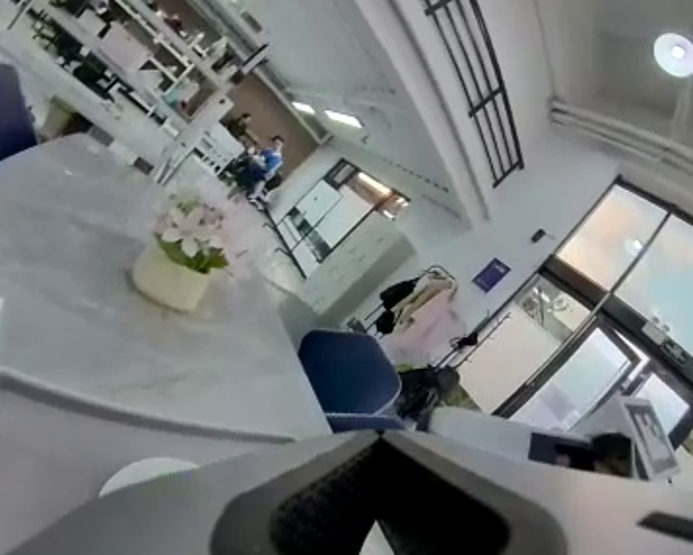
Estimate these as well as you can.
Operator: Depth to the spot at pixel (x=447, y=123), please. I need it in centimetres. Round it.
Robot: 280 cm.
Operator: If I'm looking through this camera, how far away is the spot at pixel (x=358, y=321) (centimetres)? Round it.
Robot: 408 cm.
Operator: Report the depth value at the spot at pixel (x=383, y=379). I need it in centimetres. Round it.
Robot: 83 cm.
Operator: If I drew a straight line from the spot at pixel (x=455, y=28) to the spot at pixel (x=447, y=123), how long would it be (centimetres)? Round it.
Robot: 102 cm.
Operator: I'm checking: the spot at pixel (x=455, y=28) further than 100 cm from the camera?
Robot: Yes.
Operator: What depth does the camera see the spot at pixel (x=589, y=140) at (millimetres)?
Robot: 3358 mm.
